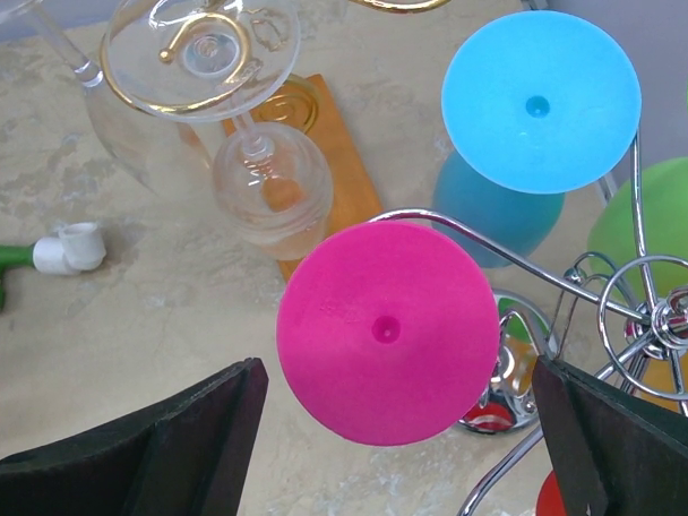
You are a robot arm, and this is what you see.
(1) depth from camera for the spot at (x=464, y=402)
Give it in centimetres. Format: JSON
Solution: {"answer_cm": 15.9}
(2) depth from camera for the spot at (x=483, y=173)
Give it in centimetres. Format: JSON
Solution: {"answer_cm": 17.8}
(3) depth from camera for the spot at (x=428, y=362)
Give it in centimetres. Format: JSON
Solution: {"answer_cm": 16.4}
(4) depth from camera for the spot at (x=423, y=310)
Give it in centimetres. Format: JSON
Solution: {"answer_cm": 16.6}
(5) depth from camera for the spot at (x=300, y=134)
Give it in centimetres. Format: JSON
Solution: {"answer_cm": 27.8}
